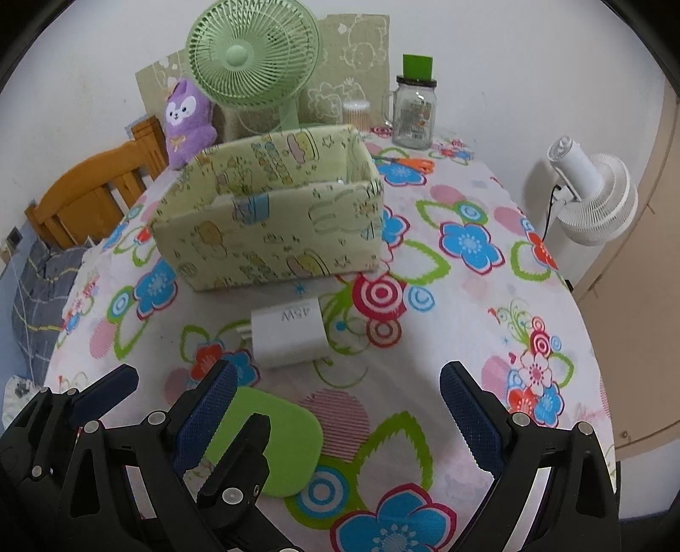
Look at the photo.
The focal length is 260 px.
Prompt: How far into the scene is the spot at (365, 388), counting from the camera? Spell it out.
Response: Nineteen centimetres

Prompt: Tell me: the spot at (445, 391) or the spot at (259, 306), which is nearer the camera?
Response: The spot at (445, 391)

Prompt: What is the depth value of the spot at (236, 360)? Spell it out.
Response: Twenty centimetres

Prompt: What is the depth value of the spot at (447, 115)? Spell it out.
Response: Forty-seven centimetres

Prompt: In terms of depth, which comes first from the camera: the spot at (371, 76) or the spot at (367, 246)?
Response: The spot at (367, 246)

